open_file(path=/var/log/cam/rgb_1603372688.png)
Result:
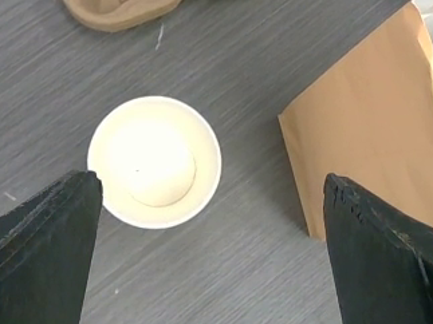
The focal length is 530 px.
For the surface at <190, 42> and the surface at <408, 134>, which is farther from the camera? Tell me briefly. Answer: The farther one is the surface at <190, 42>.
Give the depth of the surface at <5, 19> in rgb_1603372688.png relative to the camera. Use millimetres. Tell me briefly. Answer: Somewhere near 455 millimetres.
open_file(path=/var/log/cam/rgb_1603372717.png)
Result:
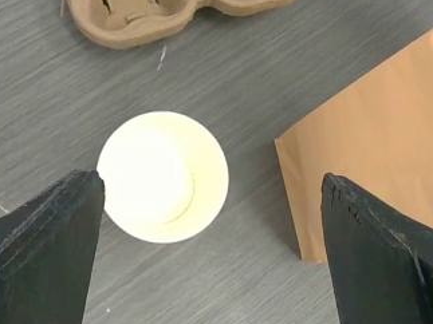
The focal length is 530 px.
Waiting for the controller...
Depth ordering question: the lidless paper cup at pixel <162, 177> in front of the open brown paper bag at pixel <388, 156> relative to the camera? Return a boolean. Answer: False
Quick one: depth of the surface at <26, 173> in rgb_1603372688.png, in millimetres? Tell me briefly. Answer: Close to 447 millimetres.
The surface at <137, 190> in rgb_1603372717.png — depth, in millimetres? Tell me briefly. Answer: Looks like 358 millimetres.
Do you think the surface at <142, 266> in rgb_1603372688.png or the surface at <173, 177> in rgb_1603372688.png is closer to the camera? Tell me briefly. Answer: The surface at <173, 177> in rgb_1603372688.png is closer.
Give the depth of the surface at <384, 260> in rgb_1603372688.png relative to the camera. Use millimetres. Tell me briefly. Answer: Somewhere near 98 millimetres.
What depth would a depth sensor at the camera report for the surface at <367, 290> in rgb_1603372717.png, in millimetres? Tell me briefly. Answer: Its depth is about 107 millimetres.
